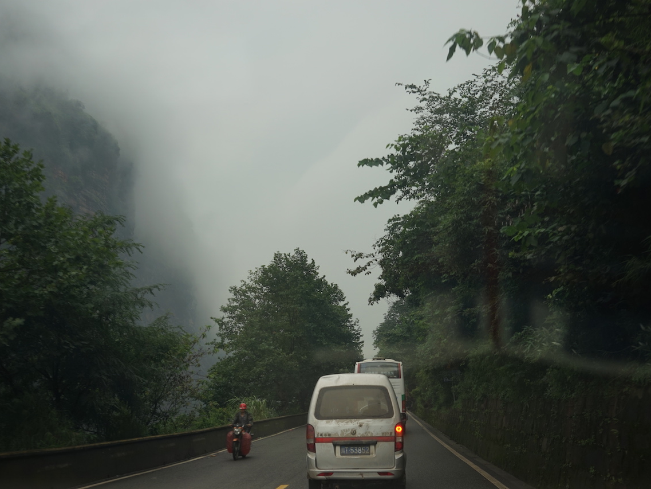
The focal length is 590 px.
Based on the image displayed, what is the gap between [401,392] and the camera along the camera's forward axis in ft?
85.3

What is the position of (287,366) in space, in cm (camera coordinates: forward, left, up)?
(5144, 331, -1066)

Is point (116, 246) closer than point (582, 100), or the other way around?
point (582, 100)

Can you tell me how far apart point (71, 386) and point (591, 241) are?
661 inches

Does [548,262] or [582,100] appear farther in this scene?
[548,262]

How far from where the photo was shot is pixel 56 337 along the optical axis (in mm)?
17066

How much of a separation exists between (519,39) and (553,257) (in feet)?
17.8

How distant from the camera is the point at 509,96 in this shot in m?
13.6

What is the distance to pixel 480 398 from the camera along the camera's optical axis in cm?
1767

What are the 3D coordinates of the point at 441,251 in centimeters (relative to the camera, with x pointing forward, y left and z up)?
(1725, -337, -20)

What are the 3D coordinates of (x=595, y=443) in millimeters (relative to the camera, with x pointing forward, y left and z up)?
(7774, -3520, -2602)

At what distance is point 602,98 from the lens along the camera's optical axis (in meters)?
6.37

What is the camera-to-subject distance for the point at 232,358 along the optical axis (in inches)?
2059

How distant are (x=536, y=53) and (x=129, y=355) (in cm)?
1794

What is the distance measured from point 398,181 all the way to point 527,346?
1055 centimetres

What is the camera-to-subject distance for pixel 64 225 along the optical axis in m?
16.9

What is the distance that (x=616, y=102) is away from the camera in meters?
5.58

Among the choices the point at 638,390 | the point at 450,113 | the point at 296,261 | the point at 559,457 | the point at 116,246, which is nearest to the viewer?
the point at 638,390

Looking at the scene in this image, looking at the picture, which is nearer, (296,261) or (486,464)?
(486,464)

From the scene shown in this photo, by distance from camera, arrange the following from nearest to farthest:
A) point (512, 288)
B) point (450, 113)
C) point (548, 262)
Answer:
point (548, 262)
point (512, 288)
point (450, 113)

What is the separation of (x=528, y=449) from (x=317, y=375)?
5138 centimetres

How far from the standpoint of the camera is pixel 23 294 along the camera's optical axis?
1505 centimetres

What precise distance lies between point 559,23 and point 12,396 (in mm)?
17081
